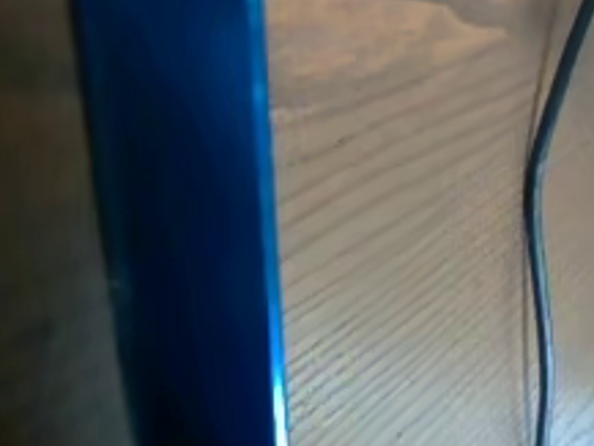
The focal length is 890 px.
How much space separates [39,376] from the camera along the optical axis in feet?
0.40

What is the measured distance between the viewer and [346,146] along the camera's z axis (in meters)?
0.18

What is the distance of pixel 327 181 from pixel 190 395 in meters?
0.12

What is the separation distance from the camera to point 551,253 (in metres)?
0.30

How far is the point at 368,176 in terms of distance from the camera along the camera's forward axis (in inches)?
7.55

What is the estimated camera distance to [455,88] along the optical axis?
0.22 metres

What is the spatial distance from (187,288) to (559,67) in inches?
9.52

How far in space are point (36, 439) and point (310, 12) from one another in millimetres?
91

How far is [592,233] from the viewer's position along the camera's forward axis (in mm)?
337

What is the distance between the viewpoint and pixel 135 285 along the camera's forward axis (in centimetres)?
6.0

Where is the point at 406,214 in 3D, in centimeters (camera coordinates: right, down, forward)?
(2.5, -0.2, 20.9)

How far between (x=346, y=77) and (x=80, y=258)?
2.96 inches

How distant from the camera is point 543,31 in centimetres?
26.7

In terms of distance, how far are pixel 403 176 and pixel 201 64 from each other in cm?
15.2

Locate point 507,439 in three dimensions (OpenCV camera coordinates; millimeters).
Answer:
(69, 71, 288)

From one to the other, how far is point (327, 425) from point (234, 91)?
0.14 meters

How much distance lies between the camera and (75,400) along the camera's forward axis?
0.13 meters

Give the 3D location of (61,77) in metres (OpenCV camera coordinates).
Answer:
(-0.031, -0.019, 0.120)
